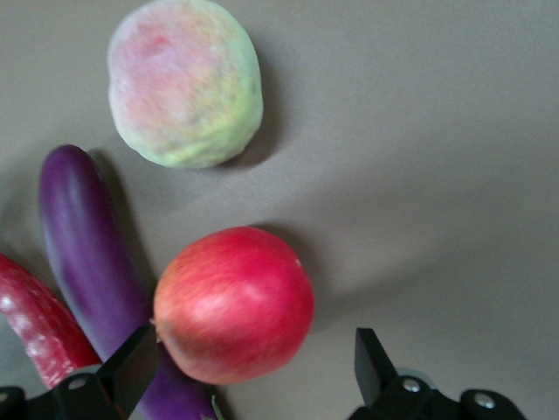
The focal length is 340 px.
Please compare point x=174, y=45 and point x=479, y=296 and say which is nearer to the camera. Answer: Point x=174, y=45.
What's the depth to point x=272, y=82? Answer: Maybe 199 mm.
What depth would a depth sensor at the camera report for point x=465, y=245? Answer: 192 mm.
